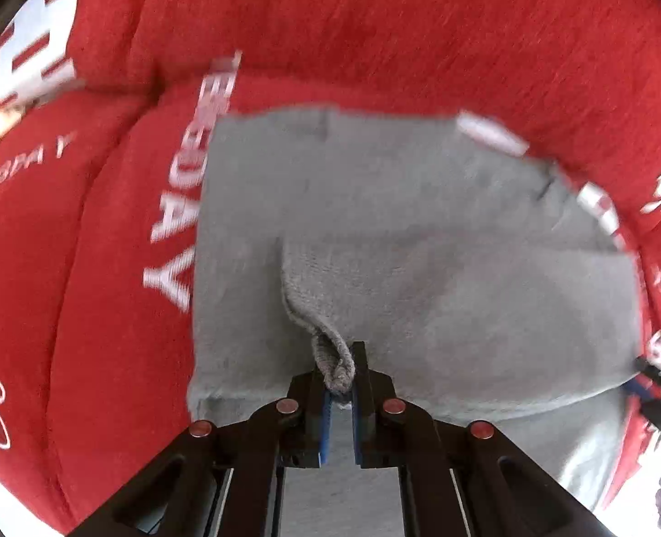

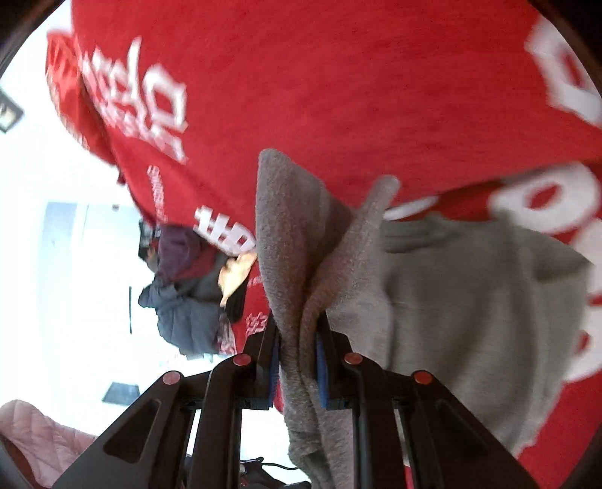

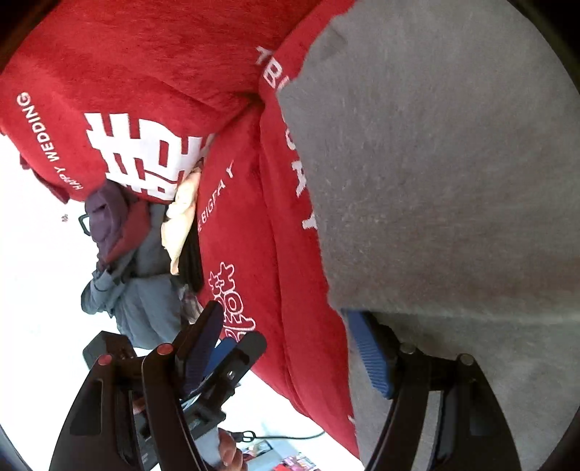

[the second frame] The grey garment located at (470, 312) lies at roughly 132 mm from the camera.
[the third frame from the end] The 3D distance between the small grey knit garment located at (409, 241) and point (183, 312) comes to 132 mm.
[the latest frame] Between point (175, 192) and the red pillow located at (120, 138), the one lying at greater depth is point (175, 192).
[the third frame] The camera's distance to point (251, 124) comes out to 271 mm.
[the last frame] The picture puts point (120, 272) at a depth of 529 mm.
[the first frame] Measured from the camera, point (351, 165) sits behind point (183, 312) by 29 mm.
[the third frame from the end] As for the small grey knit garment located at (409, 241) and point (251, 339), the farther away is the small grey knit garment located at (409, 241).
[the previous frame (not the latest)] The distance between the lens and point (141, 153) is 376 mm.
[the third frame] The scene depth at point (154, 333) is 581 mm.
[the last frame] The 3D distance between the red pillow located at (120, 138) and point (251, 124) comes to 276 mm.
